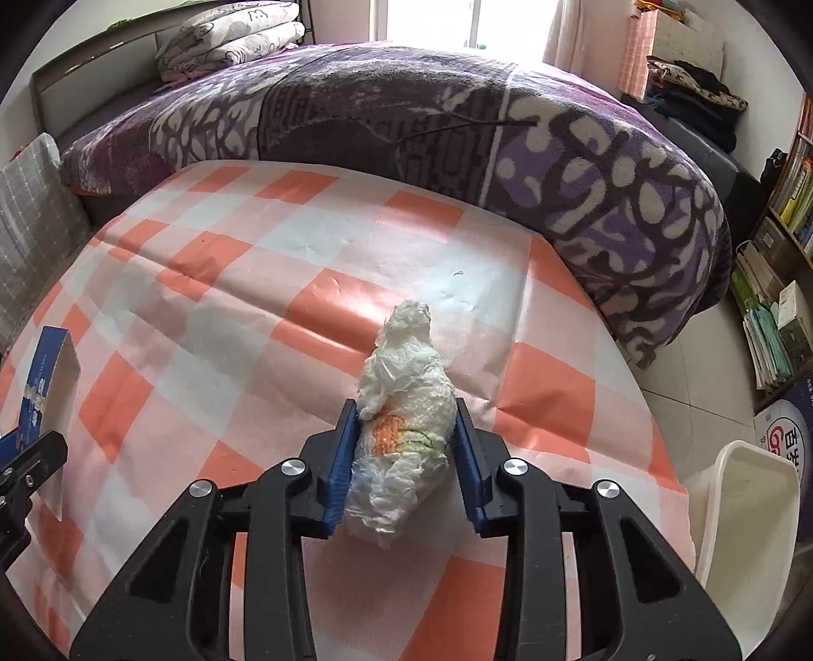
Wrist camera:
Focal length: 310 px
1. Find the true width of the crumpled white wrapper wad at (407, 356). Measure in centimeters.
3.2 cm.
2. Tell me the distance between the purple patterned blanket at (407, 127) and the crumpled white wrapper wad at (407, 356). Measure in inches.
9.3 in.
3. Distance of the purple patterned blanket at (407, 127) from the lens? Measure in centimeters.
24.2 cm.
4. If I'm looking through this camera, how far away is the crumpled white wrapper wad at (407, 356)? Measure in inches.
4.3 in.
